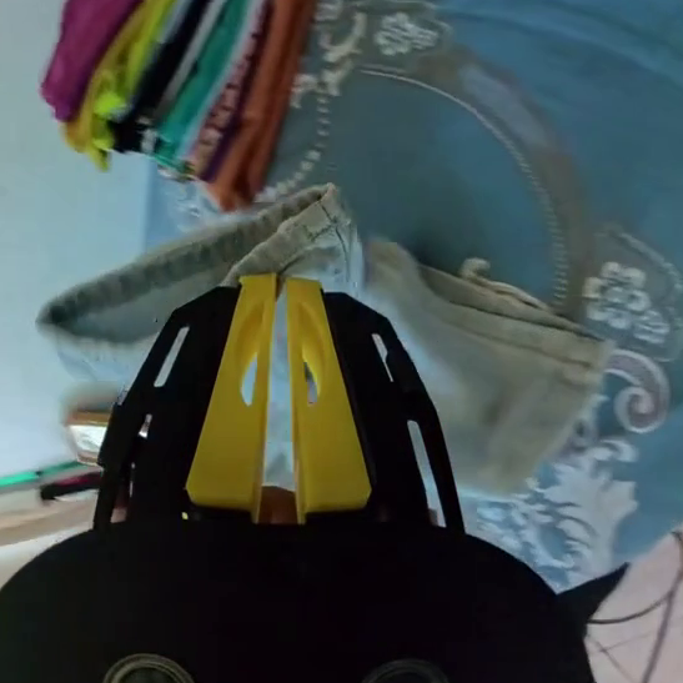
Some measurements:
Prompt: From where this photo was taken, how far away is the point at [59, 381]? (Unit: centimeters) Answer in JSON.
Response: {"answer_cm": 128.3}

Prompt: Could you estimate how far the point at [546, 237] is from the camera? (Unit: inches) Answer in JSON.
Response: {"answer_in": 11.4}

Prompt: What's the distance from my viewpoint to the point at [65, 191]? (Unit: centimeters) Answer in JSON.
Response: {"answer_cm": 80.2}

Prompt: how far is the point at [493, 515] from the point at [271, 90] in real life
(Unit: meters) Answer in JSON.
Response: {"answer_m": 0.653}

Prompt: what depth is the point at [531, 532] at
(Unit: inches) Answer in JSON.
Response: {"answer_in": 13.9}

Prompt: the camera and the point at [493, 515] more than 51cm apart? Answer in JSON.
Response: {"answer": false}

